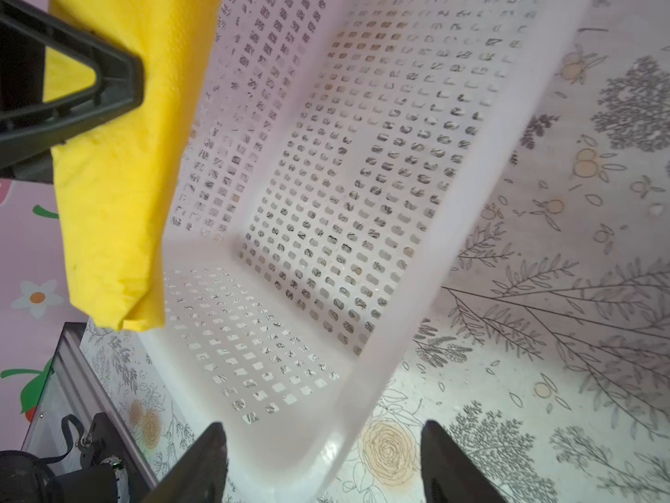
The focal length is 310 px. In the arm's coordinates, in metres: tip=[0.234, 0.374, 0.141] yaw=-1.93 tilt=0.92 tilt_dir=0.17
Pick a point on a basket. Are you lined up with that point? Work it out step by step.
Basket: pixel (366, 107)
Going straight down, the gripper lands at: (356, 428)
Error right in the image ≈ -0.027 m (measured parallel to the ground, though from here the point appears right of the landing spot)
Error up in the image ≈ 0.218 m
Image right, in the arm's axes = (cos(yaw), sin(yaw)) = (cos(-1.93), sin(-1.93)) = (-0.352, -0.936)
Image up, in the arm's axes = (-sin(yaw), cos(yaw)) = (0.936, -0.352)
Move = error right × image right + error up × image up = -0.027 × (-0.352, -0.936) + 0.218 × (0.936, -0.352) = (0.214, -0.051) m
Target = tip + move = (0.234, 0.374) + (0.214, -0.051) = (0.448, 0.323) m
Length of the move = √(0.214² + (-0.051)²) = 0.220 m
Lined up (within 0.02 m)? 0.220 ≥ 0.02, so no
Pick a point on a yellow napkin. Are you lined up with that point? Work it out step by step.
Yellow napkin: pixel (117, 165)
Going straight down, the gripper lands at: (356, 428)
Error right in the image ≈ -0.061 m
Error up in the image ≈ 0.089 m
Image right, in the arm's axes = (cos(yaw), sin(yaw)) = (cos(-1.93), sin(-1.93)) = (-0.352, -0.936)
Image up, in the arm's axes = (-sin(yaw), cos(yaw)) = (0.936, -0.352)
Move = error right × image right + error up × image up = -0.061 × (-0.352, -0.936) + 0.089 × (0.936, -0.352) = (0.105, 0.026) m
Target = tip + move = (0.234, 0.374) + (0.105, 0.026) = (0.339, 0.400) m
Length of the move = √(0.105² + 0.026²) = 0.108 m
Lined up (within 0.02 m)? 0.108 ≥ 0.02, so no
